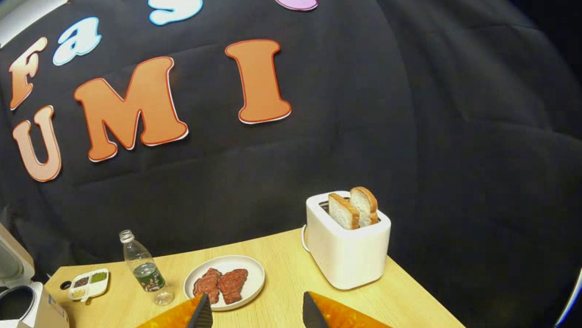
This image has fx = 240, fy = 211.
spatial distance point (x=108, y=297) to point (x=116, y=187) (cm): 39.6
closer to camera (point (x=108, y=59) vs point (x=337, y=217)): point (x=337, y=217)
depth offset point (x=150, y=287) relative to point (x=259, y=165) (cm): -33.7
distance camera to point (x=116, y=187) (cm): 60.1
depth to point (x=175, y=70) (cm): 59.2
